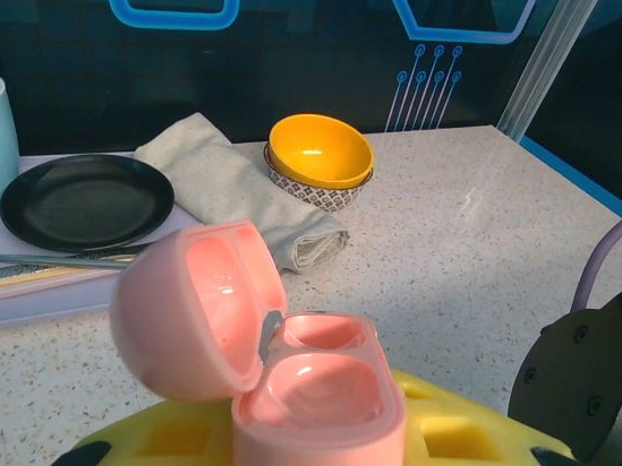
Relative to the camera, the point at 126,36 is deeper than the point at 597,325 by 32.1 centimetres.
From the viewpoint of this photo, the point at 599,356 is 12.7 centimetres away.
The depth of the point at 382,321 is 39.7 centimetres.
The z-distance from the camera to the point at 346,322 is 9.3 centimetres.
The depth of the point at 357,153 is 48.8 centimetres.
